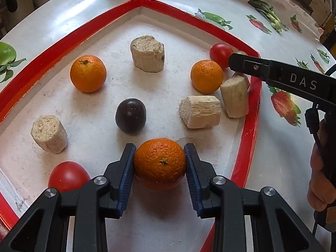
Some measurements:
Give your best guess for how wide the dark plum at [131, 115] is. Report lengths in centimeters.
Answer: roughly 2.4 centimeters
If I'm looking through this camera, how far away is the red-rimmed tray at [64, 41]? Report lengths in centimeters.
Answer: roughly 15.3 centimeters
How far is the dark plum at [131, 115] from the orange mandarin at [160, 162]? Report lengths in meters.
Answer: roughly 0.043 meters
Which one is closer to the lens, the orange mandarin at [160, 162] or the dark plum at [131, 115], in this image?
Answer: the orange mandarin
